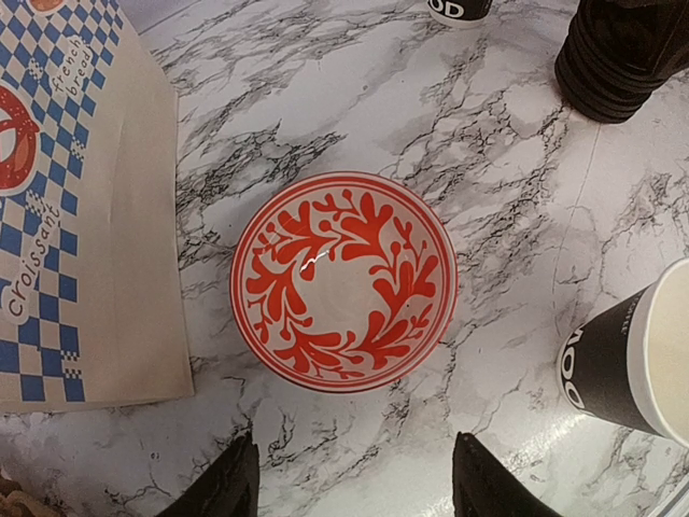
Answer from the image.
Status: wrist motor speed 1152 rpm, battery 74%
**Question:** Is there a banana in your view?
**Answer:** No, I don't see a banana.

**Question:** What depth does the camera see the red patterned bowl seen at x=345, y=282 at?
**Answer:** ~0.222 metres.

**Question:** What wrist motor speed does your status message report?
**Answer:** 1152 rpm

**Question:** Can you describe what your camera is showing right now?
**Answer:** I see a red and white patterned dish on a marble-look surface, with a printed paper bakery bag on the left, black and white cups on the right and at the top, and a dark ridged object in the upper right.

**Question:** Width across the red patterned bowl seen at x=345, y=282, please.
**Answer:** ~0.115 metres.

